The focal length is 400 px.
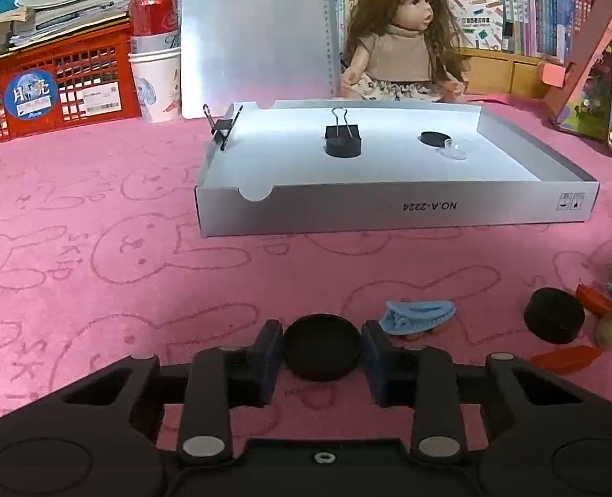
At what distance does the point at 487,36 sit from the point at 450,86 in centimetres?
19.6

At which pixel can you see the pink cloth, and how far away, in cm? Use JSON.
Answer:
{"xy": [58, 271], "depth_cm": 22.1}

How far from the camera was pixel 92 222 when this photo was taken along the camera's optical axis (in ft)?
0.892

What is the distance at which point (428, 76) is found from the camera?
52.2 centimetres

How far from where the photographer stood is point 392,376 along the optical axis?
97mm

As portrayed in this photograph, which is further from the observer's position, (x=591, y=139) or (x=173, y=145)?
(x=591, y=139)

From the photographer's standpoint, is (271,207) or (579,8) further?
(579,8)

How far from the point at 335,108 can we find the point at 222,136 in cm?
14.6

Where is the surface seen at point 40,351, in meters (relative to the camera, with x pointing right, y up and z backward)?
(-0.134, -0.053, -0.166)

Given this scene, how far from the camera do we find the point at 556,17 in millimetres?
593

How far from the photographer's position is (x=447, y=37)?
507mm

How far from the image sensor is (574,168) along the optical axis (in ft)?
0.920

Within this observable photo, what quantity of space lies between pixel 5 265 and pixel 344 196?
0.788ft

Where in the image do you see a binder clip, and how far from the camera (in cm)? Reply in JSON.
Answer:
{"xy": [343, 131], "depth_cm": 39.2}

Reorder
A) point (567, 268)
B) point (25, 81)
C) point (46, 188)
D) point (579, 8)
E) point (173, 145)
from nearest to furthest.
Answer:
point (567, 268) < point (46, 188) < point (173, 145) < point (25, 81) < point (579, 8)

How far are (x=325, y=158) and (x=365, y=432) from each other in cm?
26.5

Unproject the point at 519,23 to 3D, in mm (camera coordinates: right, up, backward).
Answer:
(389, 411, -574)

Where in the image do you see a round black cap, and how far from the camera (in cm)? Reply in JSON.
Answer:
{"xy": [322, 347], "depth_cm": 16.4}

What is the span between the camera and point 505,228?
0.258 metres

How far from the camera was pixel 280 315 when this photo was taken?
0.643ft
